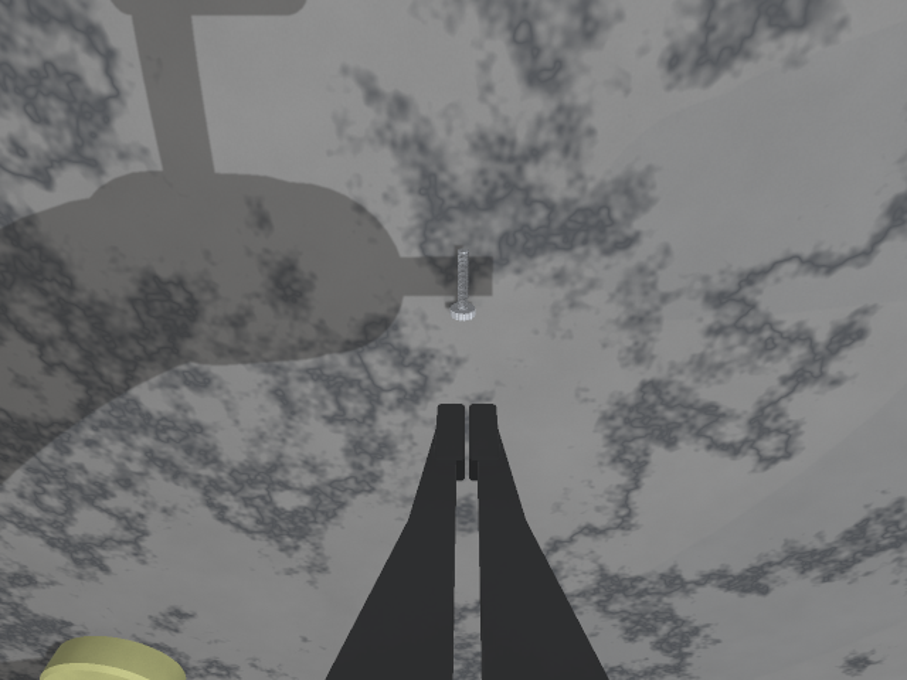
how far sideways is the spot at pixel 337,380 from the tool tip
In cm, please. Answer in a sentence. The TCP must translate sideways to align with the spot at pixel 337,380, by 5cm left.
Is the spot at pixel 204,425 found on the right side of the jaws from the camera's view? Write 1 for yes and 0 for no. 0
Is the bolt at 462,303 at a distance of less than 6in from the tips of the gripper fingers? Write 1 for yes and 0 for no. 1
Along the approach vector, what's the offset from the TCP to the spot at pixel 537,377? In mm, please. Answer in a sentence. The remaining forward travel before the fingers are even with the spot at pixel 537,377 is 75mm.
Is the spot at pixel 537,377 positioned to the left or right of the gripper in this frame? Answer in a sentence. To bring the tool in line with the spot at pixel 537,377, nudge it right.
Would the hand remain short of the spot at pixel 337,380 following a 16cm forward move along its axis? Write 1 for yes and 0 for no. 0
